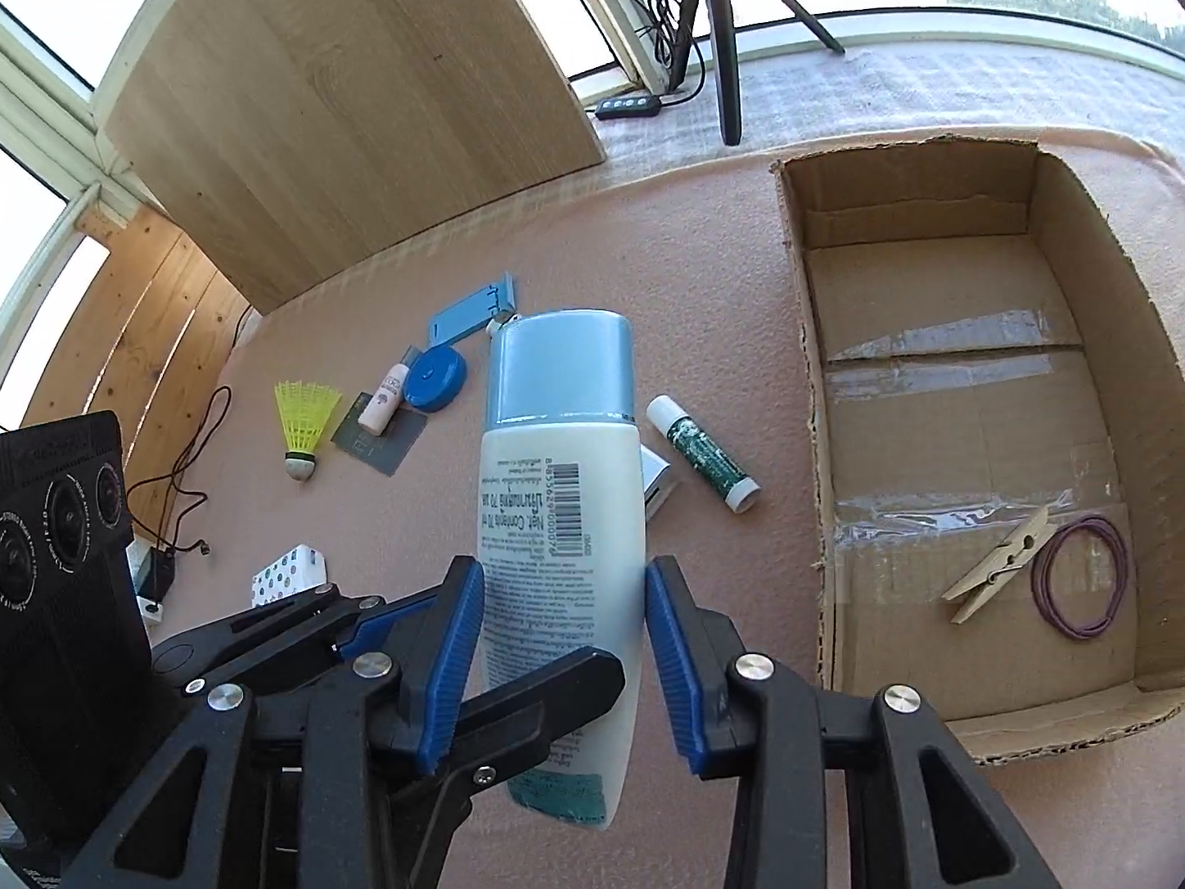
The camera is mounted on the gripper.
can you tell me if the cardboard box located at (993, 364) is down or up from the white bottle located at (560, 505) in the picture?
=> up
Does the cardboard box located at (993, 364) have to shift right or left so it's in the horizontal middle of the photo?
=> left
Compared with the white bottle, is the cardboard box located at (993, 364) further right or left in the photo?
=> right
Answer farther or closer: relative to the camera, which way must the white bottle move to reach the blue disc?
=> farther
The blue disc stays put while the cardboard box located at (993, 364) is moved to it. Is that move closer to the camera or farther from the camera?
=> farther
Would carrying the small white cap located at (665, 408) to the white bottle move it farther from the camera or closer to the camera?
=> closer
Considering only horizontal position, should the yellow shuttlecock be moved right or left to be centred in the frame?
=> right
